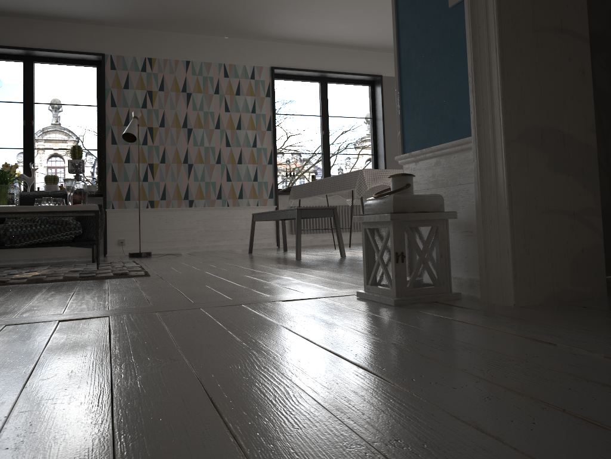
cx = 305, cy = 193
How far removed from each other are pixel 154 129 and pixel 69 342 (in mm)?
5931

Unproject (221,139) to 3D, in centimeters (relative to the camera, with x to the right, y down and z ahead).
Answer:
(-117, -75, 738)

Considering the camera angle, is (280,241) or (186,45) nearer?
(186,45)

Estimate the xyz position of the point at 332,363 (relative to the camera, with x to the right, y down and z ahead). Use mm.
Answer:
(56, 358, 1116)

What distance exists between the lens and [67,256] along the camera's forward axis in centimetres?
682

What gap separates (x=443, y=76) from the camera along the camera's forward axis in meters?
2.13

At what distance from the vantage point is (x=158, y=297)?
2320mm

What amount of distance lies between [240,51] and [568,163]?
6.29m

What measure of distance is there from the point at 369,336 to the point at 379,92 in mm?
7340

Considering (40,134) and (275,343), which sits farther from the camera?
(40,134)

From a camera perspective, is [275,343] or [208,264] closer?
[275,343]

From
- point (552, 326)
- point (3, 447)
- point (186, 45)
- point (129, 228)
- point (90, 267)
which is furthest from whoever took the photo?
point (186, 45)

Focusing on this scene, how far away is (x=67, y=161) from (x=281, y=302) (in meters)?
36.7

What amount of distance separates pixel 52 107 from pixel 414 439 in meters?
38.7

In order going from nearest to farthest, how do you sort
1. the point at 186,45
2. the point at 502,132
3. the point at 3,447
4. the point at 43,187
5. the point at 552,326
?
the point at 3,447
the point at 552,326
the point at 502,132
the point at 186,45
the point at 43,187

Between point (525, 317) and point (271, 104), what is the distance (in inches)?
254

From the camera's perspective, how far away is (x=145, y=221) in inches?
273

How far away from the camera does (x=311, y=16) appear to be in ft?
22.5

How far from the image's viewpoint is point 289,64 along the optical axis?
7816 mm

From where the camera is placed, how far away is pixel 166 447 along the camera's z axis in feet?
2.32

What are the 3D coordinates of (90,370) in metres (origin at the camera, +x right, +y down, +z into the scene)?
(-0.46, 0.38, 1.12)

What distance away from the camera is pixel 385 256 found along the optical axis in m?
1.98

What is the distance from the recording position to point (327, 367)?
42.7 inches
